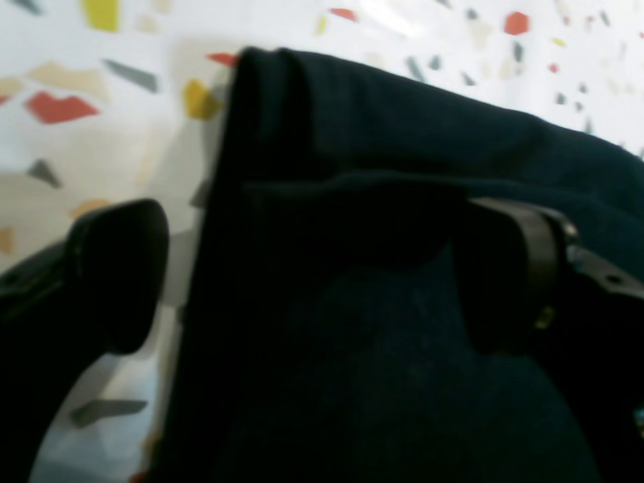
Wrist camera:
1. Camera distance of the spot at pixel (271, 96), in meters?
It's 0.105 meters away.
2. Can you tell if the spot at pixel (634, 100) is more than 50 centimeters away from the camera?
No.
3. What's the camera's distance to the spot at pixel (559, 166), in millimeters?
Roughly 155 millimeters from the viewpoint.
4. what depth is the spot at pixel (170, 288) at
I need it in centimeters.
Looks like 10.2 centimeters.
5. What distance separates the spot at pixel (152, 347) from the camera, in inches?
Roughly 4.2 inches.
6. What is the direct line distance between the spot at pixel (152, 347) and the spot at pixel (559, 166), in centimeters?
Just about 17.1 centimeters.
